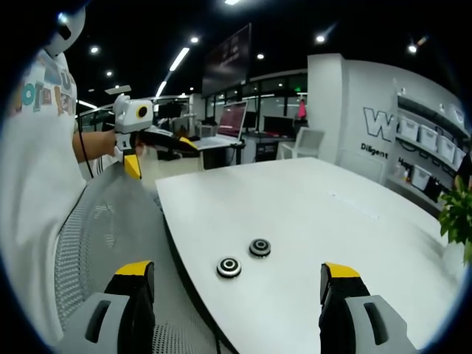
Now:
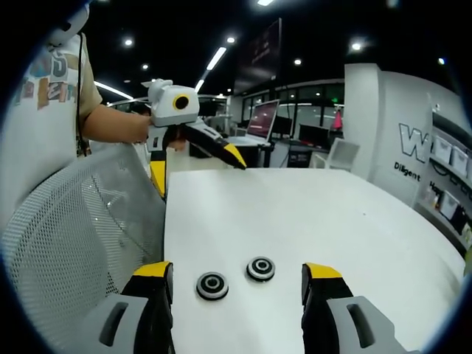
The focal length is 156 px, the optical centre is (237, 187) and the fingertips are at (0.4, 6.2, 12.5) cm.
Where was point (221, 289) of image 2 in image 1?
[236, 268]
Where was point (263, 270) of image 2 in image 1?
[262, 248]
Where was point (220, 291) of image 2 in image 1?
[235, 269]
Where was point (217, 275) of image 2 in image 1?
[231, 258]
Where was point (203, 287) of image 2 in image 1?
[222, 268]
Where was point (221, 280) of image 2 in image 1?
[235, 261]
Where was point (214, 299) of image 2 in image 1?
[232, 276]
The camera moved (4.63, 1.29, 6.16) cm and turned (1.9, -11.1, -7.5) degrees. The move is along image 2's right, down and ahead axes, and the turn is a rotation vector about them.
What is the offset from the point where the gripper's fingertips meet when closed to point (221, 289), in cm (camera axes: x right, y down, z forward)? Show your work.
Same point in image 1: (236, 268)
Lens distortion: large, but it mostly cancels out here
Without the rotation = (236, 268) rotated by (-1.9, 11.1, 7.5) degrees = (255, 277)
Disparity in x = 255 - 221 = 34 px
Pixels from centre = 255 - 237 = 18 px
Depth = (focal length · move right - pixels from centre · move ahead) / disparity = (156 · 4.63 - 18 · 6.16) / 34 = (722.28 - 110.88) / 34 = 611.4 / 34 = 18.0 cm
Right of the camera ≈ -2.2 cm
Down from the camera ≈ 14.0 cm
From the fingertips = (right, down, depth) - fingertips = (-2.2, 14.0, 18.0) - (0.4, 6.2, 12.5) = (-2.6, 7.8, 5.5) cm
Would closing now pinch that exact spot? no
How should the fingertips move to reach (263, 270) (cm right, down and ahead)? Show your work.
Same point in image 1: (262, 248)
Lens distortion: too large to triangulate
Estimated depth ≈ 20.2 cm
Right of the camera ≈ 3.8 cm
Down from the camera ≈ 12.1 cm
From the fingertips = (right, down, depth) - fingertips = (3.8, 12.1, 20.2) - (0.4, 6.2, 12.5) = (3.4, 5.9, 7.7) cm
Would closing now pinch that exact spot? no
